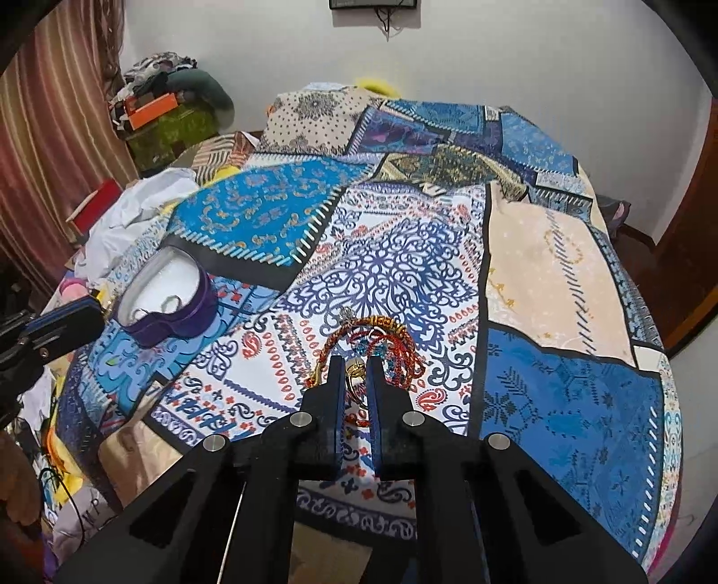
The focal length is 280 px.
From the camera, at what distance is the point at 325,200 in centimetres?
29.8

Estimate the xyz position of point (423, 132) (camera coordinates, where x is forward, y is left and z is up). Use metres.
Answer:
(0.538, -0.168, 0.375)

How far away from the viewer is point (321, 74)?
109.2 cm

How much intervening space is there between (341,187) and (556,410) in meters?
0.304

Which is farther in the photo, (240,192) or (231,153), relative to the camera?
(231,153)

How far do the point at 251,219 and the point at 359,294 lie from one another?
195mm

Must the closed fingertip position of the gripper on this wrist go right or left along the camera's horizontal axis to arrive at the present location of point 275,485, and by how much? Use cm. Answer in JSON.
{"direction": "left", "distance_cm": 1.9}

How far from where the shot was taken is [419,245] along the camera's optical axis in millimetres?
192

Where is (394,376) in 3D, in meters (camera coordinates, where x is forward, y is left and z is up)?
(0.142, -0.024, -0.042)

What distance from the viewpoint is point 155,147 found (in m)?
1.110

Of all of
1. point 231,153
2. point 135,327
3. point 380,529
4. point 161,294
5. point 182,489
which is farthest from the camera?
point 231,153

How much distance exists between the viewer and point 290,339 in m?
0.161

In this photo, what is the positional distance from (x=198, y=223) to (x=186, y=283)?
10.9 centimetres

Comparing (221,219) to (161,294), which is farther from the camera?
(221,219)

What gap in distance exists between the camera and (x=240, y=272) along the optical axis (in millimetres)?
257

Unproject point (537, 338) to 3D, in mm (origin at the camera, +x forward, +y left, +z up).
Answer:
(163, -133, -30)

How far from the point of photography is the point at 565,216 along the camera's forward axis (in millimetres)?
270

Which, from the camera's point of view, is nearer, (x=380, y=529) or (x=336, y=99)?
(x=380, y=529)

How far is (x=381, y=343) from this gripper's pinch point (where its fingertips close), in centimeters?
3.3

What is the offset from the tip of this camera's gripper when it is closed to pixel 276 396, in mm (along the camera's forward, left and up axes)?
(10, 41, -17)

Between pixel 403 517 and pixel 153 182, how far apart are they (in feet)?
3.494

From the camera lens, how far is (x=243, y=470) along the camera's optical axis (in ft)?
0.205

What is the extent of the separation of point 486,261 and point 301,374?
6.18 inches

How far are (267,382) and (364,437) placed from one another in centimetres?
6.2

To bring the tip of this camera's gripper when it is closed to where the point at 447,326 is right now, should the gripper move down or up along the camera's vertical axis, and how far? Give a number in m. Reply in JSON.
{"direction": "up", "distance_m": 0.019}

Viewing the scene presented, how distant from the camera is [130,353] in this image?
199 mm

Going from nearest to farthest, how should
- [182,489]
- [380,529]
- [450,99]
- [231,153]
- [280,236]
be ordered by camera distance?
[182,489] → [380,529] → [280,236] → [231,153] → [450,99]
